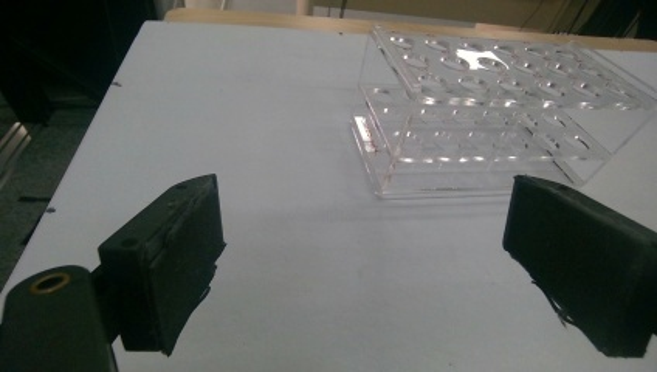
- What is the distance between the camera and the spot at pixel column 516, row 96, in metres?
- 0.175 m
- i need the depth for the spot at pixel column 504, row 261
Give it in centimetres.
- 18.6 cm
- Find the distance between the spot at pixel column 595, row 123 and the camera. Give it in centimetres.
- 31.2 cm
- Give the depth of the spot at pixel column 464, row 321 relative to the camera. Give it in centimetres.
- 15.8 cm
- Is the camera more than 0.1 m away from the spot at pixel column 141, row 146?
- yes
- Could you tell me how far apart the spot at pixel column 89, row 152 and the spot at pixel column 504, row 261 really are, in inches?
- 9.9 in
